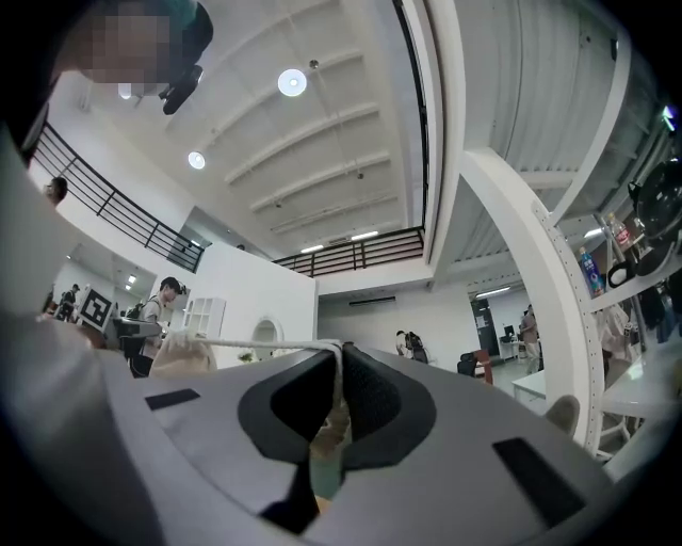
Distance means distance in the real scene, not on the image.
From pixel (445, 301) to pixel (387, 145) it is 15.6 ft.
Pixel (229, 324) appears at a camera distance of 7.5 ft.
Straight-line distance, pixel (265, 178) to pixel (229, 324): 16.6 ft.
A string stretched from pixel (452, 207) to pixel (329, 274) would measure 9.9 ft.
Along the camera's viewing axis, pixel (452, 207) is 4.7 ft out.
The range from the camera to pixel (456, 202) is 4.5 ft.
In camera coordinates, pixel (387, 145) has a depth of 13.5 ft.
